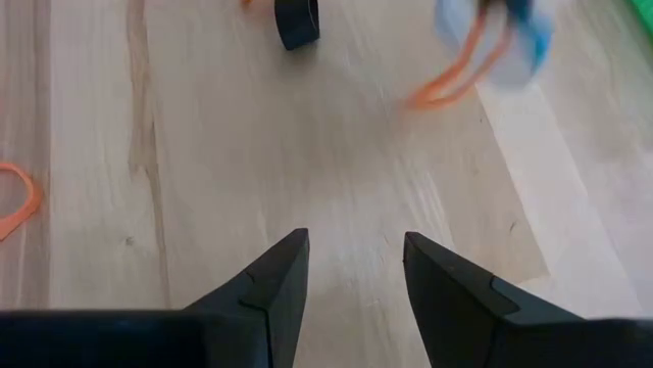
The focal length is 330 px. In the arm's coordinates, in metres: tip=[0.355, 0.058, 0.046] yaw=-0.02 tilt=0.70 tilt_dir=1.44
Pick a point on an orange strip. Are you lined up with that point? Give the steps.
Orange strip: at (10, 223)
Going straight down, the gripper lands at: (340, 260)
Gap right in the picture ≈ -0.147 m
Gap up in the picture ≈ 0.013 m
Picture right, in the arm's axes = (cos(yaw), sin(yaw)) = (cos(-0.02), sin(-0.02)) = (1.000, -0.020)
Picture up, in the arm's axes = (-sin(yaw), cos(yaw)) = (0.020, 1.000)
Move = gap right · picture right + gap up · picture up = -0.147 · (1.000, -0.020) + 0.013 · (0.020, 1.000) = (-0.147, 0.016) m
Goal = tip + move = (0.355, 0.058) + (-0.147, 0.016) = (0.208, 0.074) m
Length of the move = √((-0.147)² + 0.016²) = 0.148 m
Lined up (within 0.02 m)? 0.148 ≥ 0.02, so no
